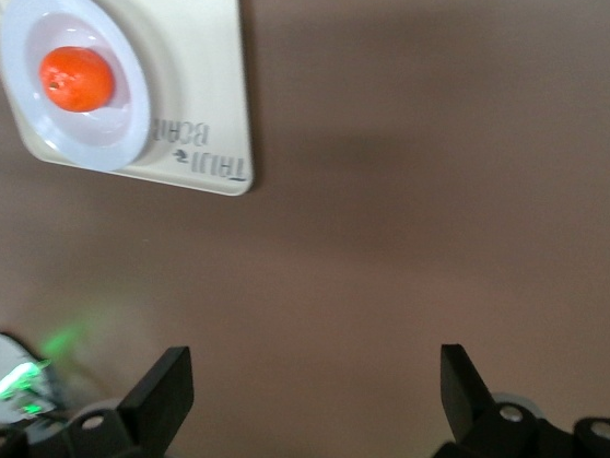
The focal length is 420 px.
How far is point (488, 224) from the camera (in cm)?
43.7
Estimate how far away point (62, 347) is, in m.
0.873
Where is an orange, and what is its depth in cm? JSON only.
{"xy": [77, 78], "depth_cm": 47.6}
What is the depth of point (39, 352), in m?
0.919
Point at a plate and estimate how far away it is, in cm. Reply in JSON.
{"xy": [48, 15], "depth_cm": 51.8}
